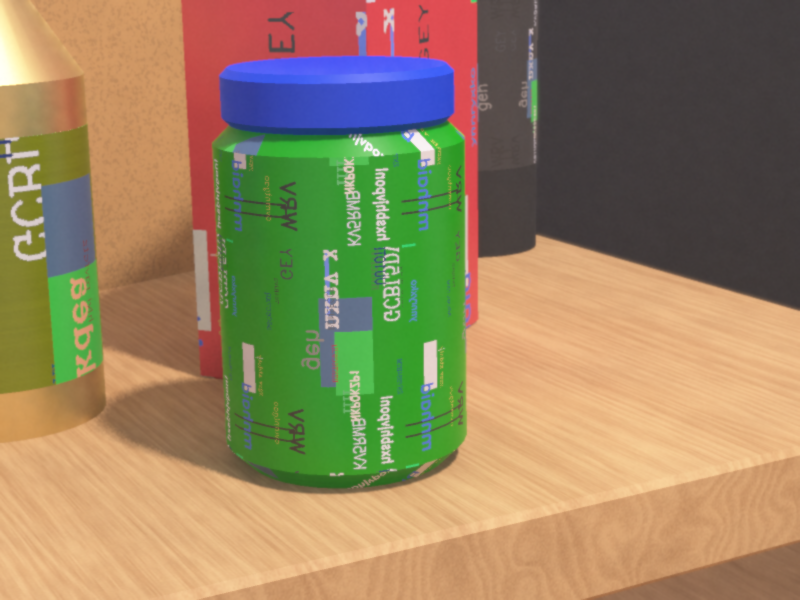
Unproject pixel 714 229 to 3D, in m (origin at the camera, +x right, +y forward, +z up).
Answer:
(0.661, 3.095, 0.148)

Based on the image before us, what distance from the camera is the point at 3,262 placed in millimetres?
422

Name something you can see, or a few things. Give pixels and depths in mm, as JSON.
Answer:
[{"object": "jar", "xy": [341, 268], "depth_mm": 372}]

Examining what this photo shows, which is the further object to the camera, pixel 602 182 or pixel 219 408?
pixel 602 182

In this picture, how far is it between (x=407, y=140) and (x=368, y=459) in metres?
0.084

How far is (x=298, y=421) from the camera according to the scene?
0.384 metres

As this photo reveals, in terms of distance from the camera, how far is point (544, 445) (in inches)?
16.66

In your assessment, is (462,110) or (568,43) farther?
(568,43)

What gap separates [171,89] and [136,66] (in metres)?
0.021

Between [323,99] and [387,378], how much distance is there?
0.074 meters

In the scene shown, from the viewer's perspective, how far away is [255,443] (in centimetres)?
39.3

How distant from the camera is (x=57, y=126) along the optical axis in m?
0.426

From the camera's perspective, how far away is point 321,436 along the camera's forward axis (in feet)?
1.258

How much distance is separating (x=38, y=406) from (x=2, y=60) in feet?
0.332

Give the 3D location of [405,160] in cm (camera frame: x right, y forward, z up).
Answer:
(0.1, 37.1, 3.5)

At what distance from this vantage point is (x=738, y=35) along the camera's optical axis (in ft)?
9.820

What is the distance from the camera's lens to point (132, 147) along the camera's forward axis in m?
0.622

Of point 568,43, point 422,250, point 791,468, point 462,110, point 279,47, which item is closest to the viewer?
point 422,250
